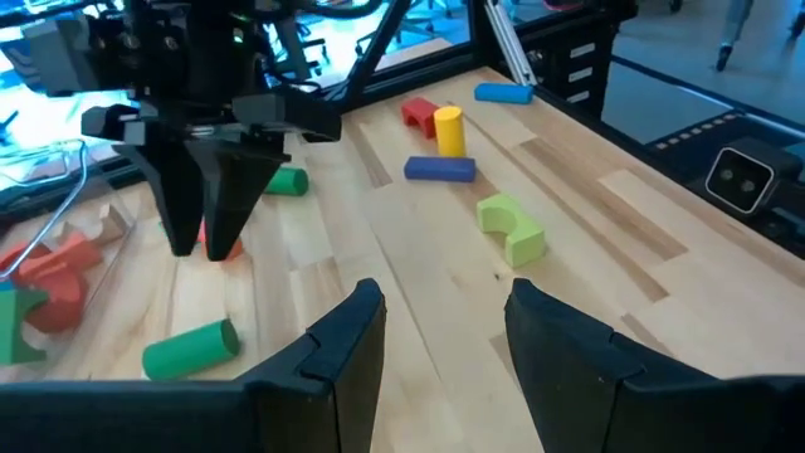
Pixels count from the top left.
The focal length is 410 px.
If the arm was aimed at the blue bar but stopped at the green cylinder located at (189, 350), on which side of its target did it miss, left or right?
Answer: left
Suppose someone mistakenly exchanged the positions of the blue bar and the green cylinder located at (189, 350). Would the green cylinder located at (189, 350) end up on the right or left of the blue bar from this camera's view?
Answer: right
